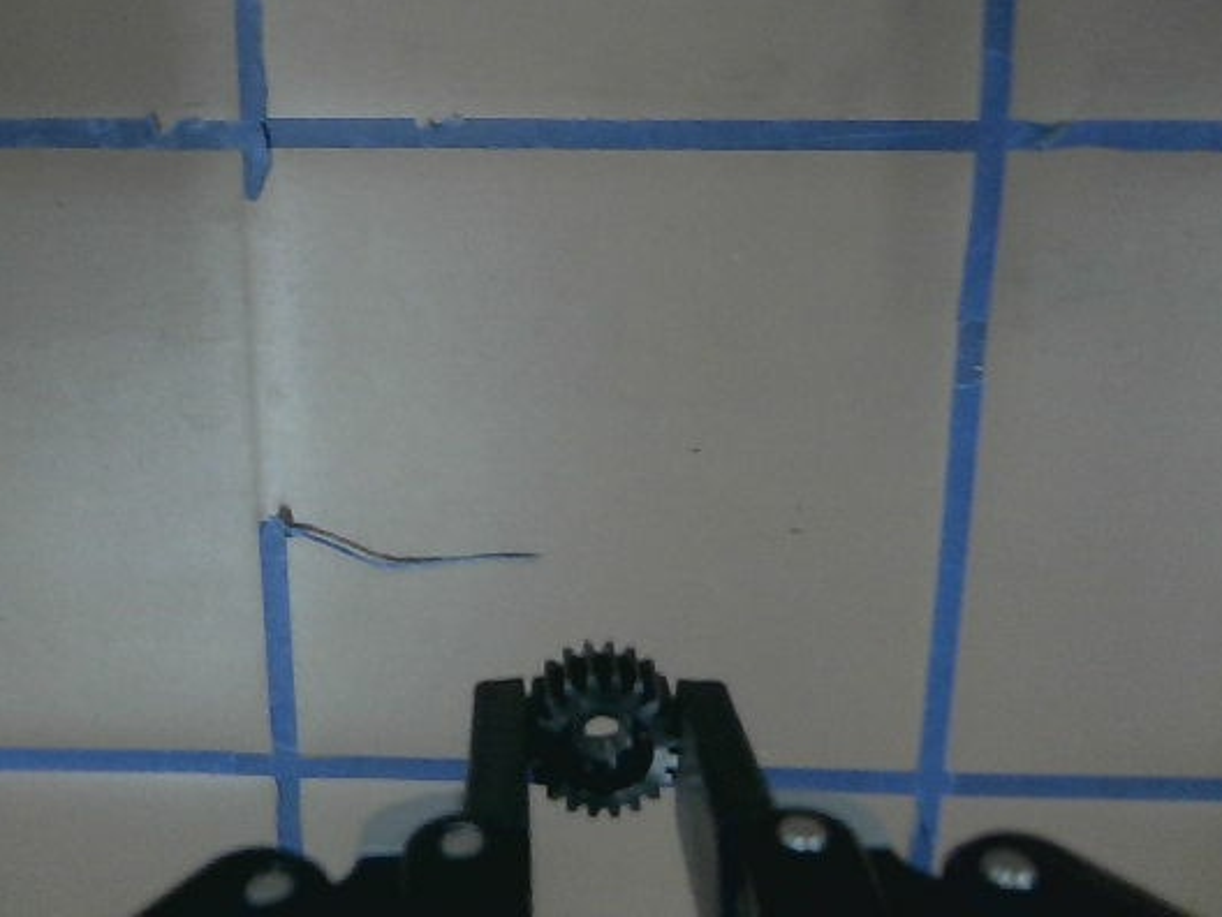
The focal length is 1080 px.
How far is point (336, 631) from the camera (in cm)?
40.7
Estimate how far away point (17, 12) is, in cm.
36.2
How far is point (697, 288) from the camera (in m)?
0.373
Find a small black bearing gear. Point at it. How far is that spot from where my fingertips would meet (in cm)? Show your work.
Where the fingertips would meet: pixel (599, 749), depth ≈ 16.0 cm
Small black bearing gear: pixel (600, 702), depth ≈ 14.7 cm
Forward = object depth - fingertip depth = 14.7 - 16.0 = -1.3 cm
Right of the fingertips ≈ -0.1 cm
Down from the fingertips ≈ -1.1 cm
Total distance = √(forward² + right² + down²) = √((-1.3)² + (-0.1)² + (-1.1)²) = 1.7 cm
